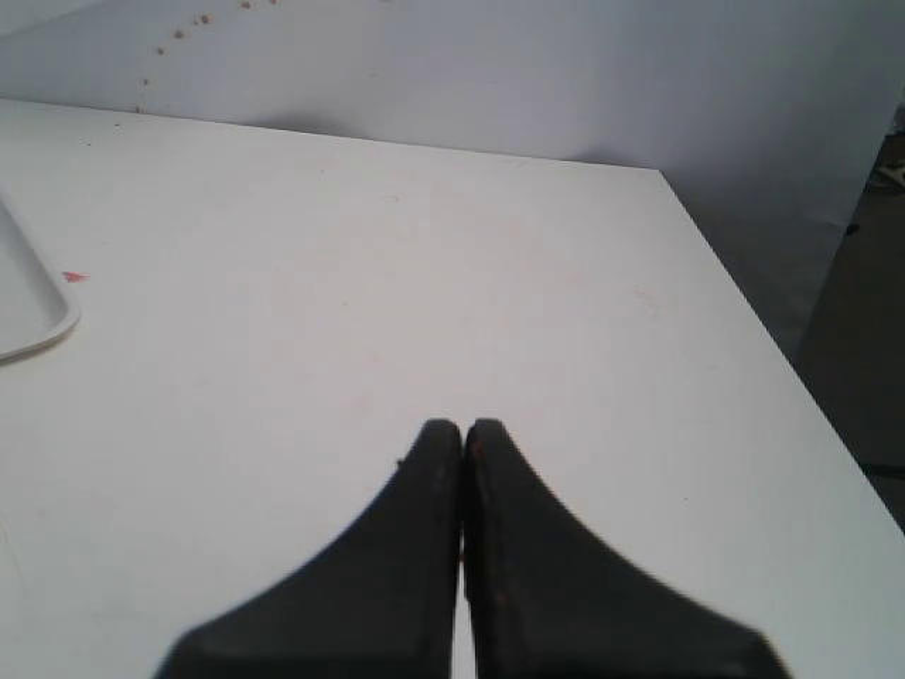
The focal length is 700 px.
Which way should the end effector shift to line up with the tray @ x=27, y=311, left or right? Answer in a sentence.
Compared with the jaws, the tray @ x=27, y=311 is off to the left.
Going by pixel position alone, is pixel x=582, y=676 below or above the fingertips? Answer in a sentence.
Pixel x=582, y=676 appears below the fingertips in the photo.
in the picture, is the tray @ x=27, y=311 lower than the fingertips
No.
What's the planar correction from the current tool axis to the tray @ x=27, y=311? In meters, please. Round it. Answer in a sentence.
Aligning the claw with the tray @ x=27, y=311 in the tool frame takes 0.24 m to the left and 0.07 m down.
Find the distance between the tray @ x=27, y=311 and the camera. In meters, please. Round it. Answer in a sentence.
Looking through the camera, the tray @ x=27, y=311 is about 0.41 m away.
